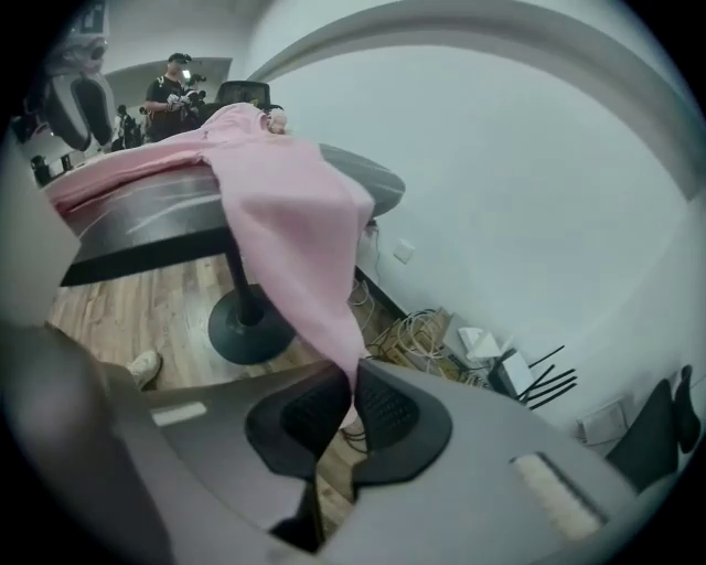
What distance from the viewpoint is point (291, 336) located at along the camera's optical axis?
2.339 feet

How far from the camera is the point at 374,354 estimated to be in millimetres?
657

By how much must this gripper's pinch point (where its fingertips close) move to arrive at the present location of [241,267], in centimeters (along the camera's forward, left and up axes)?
(39.8, 39.6, 8.9)

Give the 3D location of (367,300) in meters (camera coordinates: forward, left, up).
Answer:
(1.019, -0.063, -0.141)

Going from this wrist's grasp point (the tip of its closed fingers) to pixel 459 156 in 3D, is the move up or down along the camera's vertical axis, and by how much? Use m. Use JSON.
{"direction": "up", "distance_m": 0.495}

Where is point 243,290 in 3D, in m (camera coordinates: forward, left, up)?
(0.548, 0.427, -0.048)

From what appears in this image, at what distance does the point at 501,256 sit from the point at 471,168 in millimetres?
334

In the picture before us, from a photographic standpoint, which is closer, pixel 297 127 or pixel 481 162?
pixel 481 162

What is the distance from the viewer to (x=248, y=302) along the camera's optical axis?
598mm

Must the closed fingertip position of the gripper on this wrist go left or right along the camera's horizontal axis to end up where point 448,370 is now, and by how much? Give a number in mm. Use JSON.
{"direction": "right", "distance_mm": 314}

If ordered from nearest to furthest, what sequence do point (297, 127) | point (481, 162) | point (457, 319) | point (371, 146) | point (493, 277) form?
point (481, 162), point (493, 277), point (457, 319), point (371, 146), point (297, 127)

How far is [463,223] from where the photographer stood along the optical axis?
551mm

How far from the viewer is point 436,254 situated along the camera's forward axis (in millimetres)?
673

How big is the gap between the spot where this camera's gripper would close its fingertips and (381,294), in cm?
90.2

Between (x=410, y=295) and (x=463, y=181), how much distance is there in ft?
1.88

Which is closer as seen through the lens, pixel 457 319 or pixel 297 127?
pixel 457 319

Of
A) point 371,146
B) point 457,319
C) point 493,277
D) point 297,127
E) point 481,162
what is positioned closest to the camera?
point 481,162

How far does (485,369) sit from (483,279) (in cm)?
33.2

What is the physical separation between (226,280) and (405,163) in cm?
109.6

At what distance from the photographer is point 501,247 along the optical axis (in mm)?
481

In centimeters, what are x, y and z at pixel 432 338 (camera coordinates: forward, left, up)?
(54.9, -27.1, -21.7)

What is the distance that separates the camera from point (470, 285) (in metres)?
0.61

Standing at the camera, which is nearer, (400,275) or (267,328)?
(267,328)

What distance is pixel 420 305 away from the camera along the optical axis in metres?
0.81

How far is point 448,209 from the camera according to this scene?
0.57 meters

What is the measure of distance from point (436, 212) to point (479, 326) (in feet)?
1.71

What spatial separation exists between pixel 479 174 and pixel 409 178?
11.04 inches
